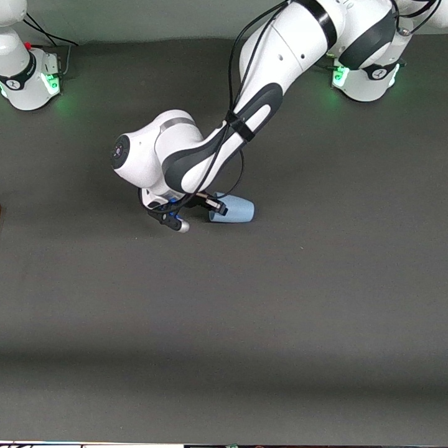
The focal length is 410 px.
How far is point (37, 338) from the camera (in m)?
1.018
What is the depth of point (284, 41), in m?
0.664
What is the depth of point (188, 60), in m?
1.297
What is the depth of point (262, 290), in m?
1.042
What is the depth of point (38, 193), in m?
1.167
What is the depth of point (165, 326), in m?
1.023
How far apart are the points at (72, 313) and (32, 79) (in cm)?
68.4
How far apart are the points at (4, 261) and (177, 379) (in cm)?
55.8
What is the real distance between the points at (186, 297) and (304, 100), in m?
0.698
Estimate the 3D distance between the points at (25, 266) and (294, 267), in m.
0.711
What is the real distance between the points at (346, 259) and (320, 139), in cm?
36.6
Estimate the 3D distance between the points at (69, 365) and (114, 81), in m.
0.854
